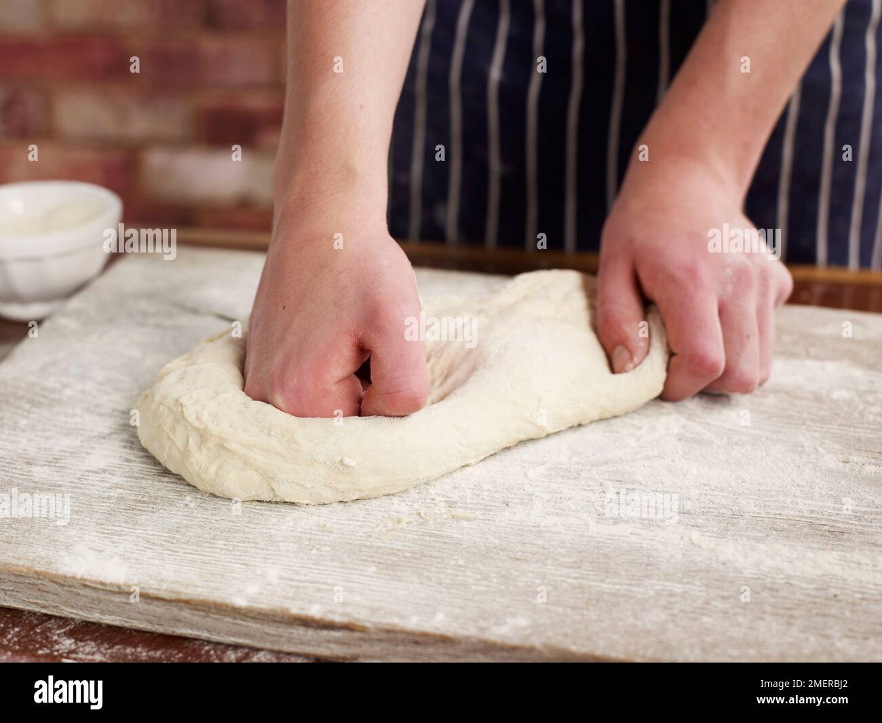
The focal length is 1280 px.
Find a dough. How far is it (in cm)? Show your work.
Location: (429, 443)
Edges: (146, 447), (662, 346)
Span in the image = √((662 - 146)² + (447 - 346)²) = 526 px
Real span ≈ 27.0 cm
Distance = focal length × real span / span in the image = 1280 × 27.0 / 526 = 65.7 cm
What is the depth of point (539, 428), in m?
0.670
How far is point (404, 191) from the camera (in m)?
0.950
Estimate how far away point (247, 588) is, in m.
0.586
